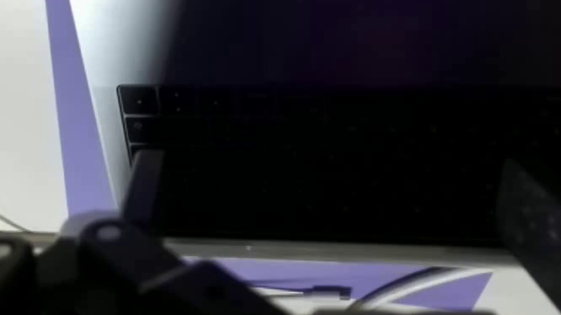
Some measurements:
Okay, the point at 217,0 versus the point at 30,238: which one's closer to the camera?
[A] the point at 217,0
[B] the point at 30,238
[A]

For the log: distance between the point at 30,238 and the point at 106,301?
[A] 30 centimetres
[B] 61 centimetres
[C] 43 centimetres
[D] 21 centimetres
[A]

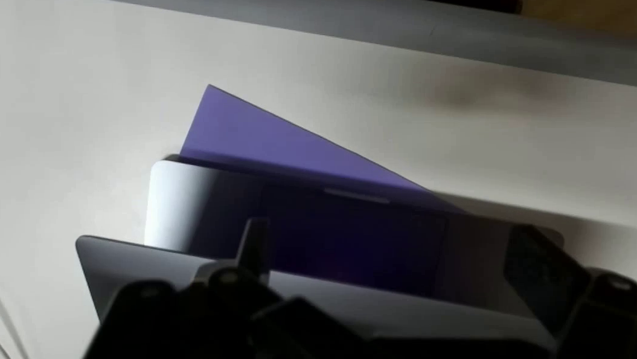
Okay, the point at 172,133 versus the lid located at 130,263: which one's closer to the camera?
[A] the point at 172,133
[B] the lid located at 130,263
[B]

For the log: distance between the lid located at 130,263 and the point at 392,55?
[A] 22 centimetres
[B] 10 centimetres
[A]

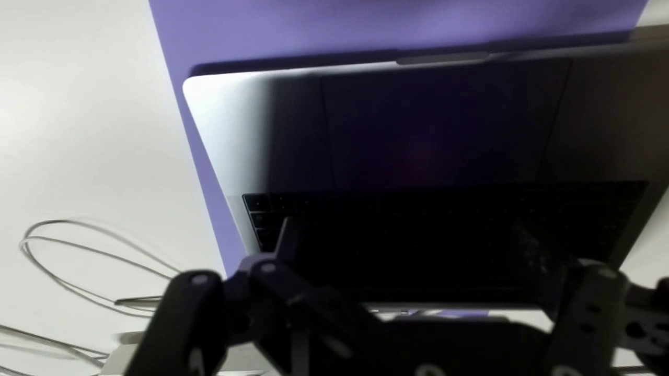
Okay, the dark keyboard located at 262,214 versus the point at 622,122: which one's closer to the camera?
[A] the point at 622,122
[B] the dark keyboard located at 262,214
[A]

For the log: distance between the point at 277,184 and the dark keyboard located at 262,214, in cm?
3 centimetres

